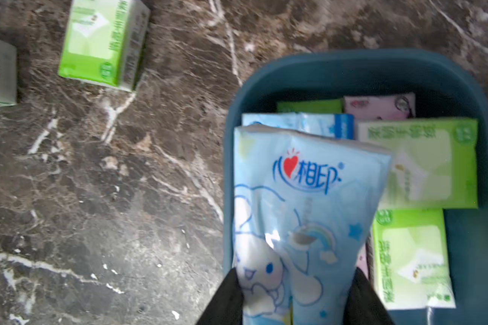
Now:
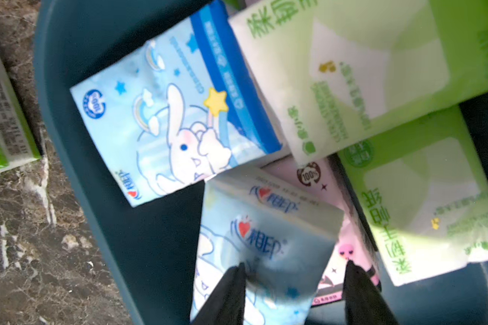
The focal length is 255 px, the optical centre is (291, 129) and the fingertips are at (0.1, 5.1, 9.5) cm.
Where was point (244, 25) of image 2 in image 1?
[366, 130]
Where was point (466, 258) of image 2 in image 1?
[426, 302]
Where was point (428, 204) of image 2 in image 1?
[414, 260]
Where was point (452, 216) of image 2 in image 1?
[425, 272]
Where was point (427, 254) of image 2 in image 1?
[405, 292]
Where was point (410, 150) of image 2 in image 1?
[412, 225]
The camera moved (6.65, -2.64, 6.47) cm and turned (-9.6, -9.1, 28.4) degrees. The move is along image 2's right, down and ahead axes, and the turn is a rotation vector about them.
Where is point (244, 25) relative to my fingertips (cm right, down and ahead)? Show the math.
In image 1: (366, 130)
Lens distortion: small
Corrected for the turn = (366, 130) rotated by (9.6, 9.1, -28.4) degrees = (393, 38)
Parallax in x = 393 − 244 = 149 px
Pixels from centre = 393 − 291 = 102 px
Depth = (focal length × move right − pixels from centre × move ahead) ÷ parallax = (255 × 6.65 − 102 × 6.47) ÷ 149 = (1695.75 − 659.94) ÷ 149 = 1035.81 ÷ 149 = 7.0 cm
Right of the camera = (x − centre x) × depth ÷ focal length = (244 − 291) × 7.0 ÷ 255 = -1.3 cm
Down from the camera = (y − centre y) × depth ÷ focal length = (25 − 129) × 7.0 ÷ 255 = -2.9 cm
From the fingertips = (right, down, depth) − fingertips = (-1.3, -2.9, 7.0) − (0.1, 5.1, 9.5) = (-1.4, -8.0, -2.5) cm
Would closing now pinch that exact spot? no
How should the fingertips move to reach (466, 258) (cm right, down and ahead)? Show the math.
In image 1: (426, 302)
Lens distortion: small, but non-square pixels can throw off triangulation
Depth ≈ 10.4 cm
Right of the camera ≈ 7.2 cm
Down from the camera ≈ 4.9 cm
From the fingertips = (right, down, depth) − fingertips = (7.2, 4.9, 10.4) − (0.1, 5.1, 9.5) = (7.1, -0.2, 0.9) cm
Would closing now pinch that exact spot? no
